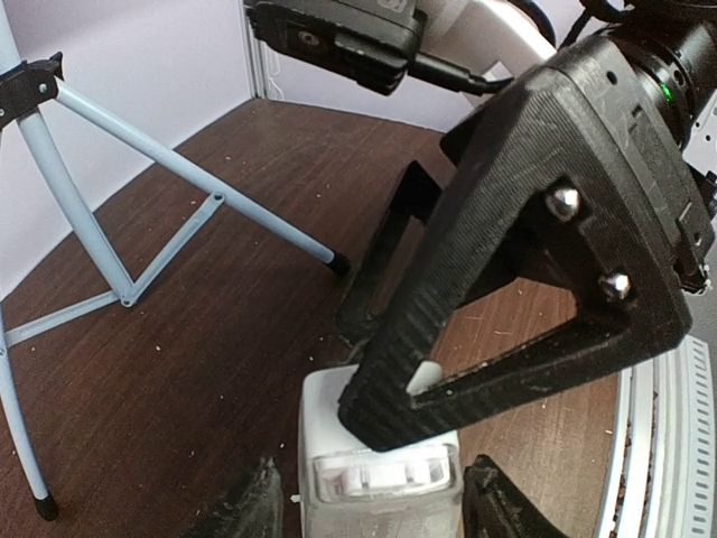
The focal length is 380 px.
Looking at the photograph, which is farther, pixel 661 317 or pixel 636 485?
pixel 636 485

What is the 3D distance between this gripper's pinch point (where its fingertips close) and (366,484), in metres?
0.017

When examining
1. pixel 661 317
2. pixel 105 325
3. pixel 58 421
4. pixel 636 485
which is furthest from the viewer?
pixel 105 325

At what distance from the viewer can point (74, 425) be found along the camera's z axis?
26.0cm

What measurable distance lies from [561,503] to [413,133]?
0.545m

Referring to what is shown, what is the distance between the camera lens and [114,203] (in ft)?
1.551

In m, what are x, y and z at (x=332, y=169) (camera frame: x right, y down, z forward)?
(-0.050, -0.154, 0.509)

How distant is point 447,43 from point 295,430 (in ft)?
0.893

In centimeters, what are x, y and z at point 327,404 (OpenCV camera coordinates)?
(-1.0, 3.0, 8.9)

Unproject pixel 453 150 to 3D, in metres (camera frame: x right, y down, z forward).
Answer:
(0.030, -0.045, 0.125)

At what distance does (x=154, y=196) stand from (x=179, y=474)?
1.292 feet

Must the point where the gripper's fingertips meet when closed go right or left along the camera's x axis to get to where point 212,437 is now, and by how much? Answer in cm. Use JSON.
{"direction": "left", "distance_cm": 12.6}

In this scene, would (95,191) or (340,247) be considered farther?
(95,191)

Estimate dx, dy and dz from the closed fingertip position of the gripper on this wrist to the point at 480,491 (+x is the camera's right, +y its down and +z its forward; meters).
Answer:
(0.026, -0.002, -0.014)

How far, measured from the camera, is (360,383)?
7.3 cm

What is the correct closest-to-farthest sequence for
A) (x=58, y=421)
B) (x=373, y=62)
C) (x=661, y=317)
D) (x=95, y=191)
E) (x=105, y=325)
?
(x=661, y=317)
(x=373, y=62)
(x=58, y=421)
(x=105, y=325)
(x=95, y=191)

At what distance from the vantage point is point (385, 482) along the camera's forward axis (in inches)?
3.05

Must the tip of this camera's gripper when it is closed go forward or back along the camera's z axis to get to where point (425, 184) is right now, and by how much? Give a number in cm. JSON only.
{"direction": "forward", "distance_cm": 5.8}

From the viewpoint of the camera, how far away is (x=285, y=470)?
0.835 feet

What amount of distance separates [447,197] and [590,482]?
0.977ft

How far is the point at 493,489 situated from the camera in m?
0.073

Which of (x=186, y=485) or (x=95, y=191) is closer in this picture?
(x=186, y=485)

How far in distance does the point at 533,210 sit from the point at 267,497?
3.56 inches

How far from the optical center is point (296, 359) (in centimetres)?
31.8

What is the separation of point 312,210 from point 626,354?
41.5 cm

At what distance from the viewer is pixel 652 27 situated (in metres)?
0.088

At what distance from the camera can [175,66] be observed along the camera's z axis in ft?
1.743
